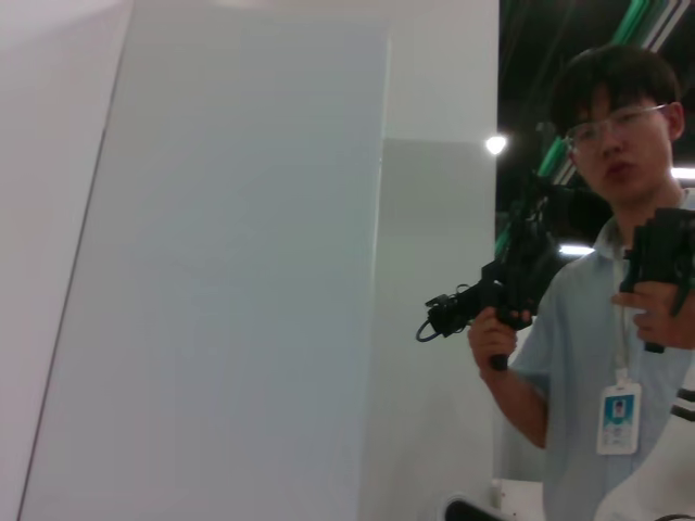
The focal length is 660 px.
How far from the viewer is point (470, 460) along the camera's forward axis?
158.6 cm

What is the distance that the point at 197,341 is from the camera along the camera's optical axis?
0.832 m

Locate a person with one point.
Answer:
[608,294]

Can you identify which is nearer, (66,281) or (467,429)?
(66,281)

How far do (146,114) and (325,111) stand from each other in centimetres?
24.4

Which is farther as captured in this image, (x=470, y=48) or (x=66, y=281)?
(x=470, y=48)

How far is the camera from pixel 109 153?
34.91 inches

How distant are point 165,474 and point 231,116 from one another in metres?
0.475

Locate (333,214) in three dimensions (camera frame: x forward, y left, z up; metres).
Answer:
(0.888, 0.008, 0.066)

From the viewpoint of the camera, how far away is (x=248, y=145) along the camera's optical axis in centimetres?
90.6

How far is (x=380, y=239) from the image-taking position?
1732 mm

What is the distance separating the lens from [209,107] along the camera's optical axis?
3.010 ft

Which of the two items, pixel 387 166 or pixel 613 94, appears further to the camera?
pixel 387 166

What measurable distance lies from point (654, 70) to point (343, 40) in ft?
1.409

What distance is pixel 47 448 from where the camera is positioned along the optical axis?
2.593ft

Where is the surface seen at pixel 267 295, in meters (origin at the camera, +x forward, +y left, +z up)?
(0.853, 0.094, -0.042)

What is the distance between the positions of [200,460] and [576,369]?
0.580 metres

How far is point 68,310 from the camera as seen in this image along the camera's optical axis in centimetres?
83.2
